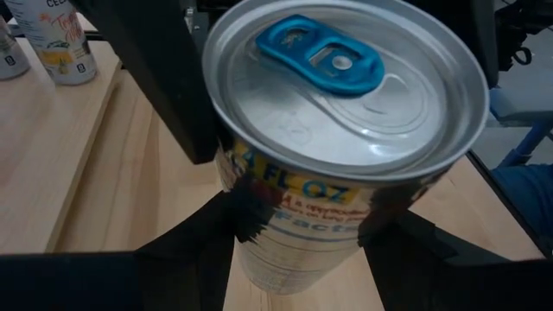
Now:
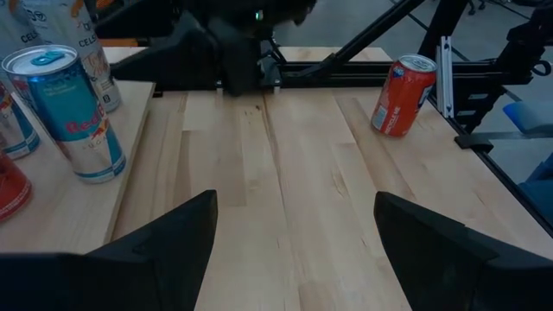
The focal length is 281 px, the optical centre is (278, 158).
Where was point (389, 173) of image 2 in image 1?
hidden
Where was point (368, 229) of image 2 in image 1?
hidden
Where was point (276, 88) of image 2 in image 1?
hidden
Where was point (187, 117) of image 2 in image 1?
hidden
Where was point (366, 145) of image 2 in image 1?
hidden
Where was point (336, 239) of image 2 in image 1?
hidden
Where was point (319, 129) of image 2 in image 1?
hidden
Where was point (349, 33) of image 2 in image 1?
hidden
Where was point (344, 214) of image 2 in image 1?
hidden
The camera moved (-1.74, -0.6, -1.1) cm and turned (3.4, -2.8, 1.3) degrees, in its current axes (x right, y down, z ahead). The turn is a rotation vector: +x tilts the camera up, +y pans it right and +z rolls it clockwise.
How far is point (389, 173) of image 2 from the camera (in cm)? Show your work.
Same point in image 1: hidden, so can't triangulate
Depth by eye ≈ 41.3 cm
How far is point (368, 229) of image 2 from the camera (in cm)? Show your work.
Same point in image 1: hidden, so can't triangulate
Depth by eye ≈ 34.4 cm
